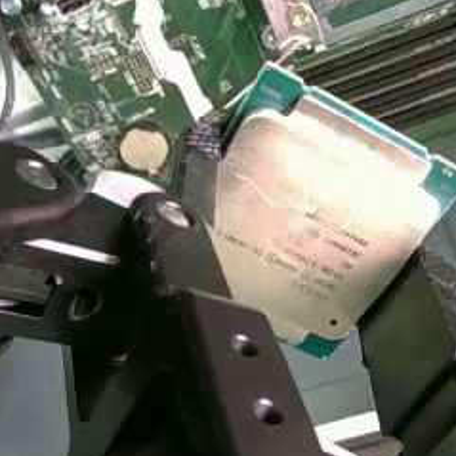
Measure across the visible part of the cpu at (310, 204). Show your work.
Real size ≈ 4.7 cm
Edges: (217, 130), (396, 273)
Apparent size = √((396 − 217)² + (273 − 130)²) = 229 px
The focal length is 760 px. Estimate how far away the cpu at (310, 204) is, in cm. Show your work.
Depth = focal length × real size / apparent size = 760 × 4.7 / 229 = 15.6 cm
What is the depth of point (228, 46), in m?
0.291
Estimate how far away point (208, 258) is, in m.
0.111
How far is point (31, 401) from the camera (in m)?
0.278
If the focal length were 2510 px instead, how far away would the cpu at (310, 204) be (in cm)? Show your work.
Depth = focal length × real size / apparent size = 2510 × 4.7 / 229 = 51.5 cm
